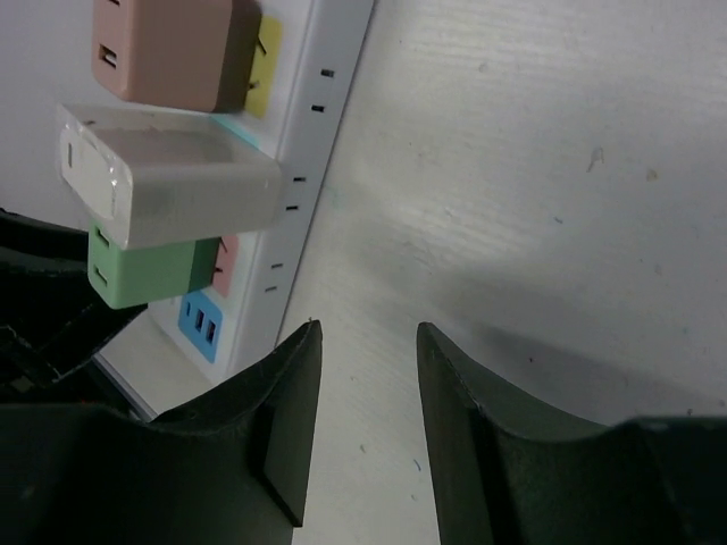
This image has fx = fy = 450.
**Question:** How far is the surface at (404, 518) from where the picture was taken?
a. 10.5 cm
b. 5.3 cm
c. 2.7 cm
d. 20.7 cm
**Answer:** d.

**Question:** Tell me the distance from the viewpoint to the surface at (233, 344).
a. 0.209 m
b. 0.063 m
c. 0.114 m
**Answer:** a.

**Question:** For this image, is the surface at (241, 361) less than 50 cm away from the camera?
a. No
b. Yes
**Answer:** b.

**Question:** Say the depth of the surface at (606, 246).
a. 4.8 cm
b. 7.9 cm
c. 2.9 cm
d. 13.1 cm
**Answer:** d.

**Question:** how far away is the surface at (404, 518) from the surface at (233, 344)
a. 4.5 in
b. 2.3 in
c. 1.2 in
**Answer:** a.

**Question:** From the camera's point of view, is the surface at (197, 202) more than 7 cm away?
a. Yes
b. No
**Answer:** a.

